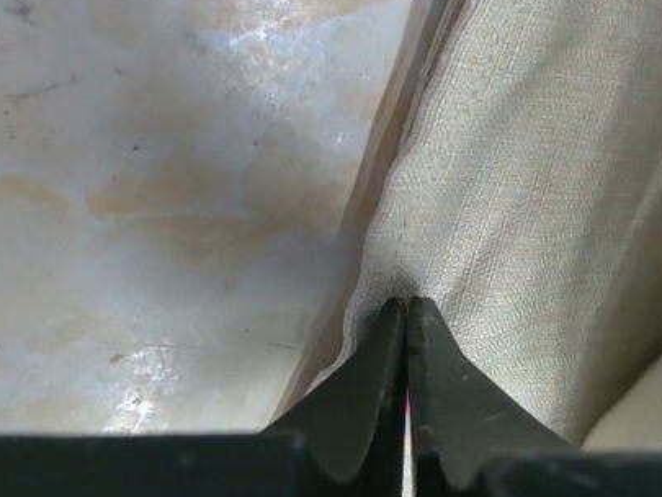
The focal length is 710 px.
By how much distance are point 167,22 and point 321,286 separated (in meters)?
0.06

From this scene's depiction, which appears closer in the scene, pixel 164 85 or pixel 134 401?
pixel 164 85

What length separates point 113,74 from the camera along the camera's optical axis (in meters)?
0.10

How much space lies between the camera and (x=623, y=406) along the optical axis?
0.17 meters

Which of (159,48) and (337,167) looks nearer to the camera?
(159,48)

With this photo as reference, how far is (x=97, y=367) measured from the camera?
0.416 ft

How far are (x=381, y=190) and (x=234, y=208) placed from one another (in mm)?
28

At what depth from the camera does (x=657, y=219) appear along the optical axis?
0.16 m

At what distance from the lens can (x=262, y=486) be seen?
3.3cm

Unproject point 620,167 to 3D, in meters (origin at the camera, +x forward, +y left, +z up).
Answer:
(0.146, -0.062, 0.017)

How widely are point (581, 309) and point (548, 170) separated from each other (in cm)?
4.3

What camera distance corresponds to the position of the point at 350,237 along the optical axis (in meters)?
0.14

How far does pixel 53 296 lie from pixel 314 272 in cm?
4.5

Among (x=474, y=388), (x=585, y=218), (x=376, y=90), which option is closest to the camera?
(x=474, y=388)

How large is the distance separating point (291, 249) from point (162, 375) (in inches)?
1.31

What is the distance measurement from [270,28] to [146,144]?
0.03 m

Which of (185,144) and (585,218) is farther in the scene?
(585,218)

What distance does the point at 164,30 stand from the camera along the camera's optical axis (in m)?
0.10

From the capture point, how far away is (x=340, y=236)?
0.13m

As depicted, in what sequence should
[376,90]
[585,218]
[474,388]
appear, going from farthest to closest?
[585,218], [376,90], [474,388]

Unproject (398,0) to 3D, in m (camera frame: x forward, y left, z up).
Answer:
(0.111, -0.011, 0.040)

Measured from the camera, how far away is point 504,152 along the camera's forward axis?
134 millimetres

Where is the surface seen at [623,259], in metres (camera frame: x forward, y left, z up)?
(0.161, -0.069, -0.003)
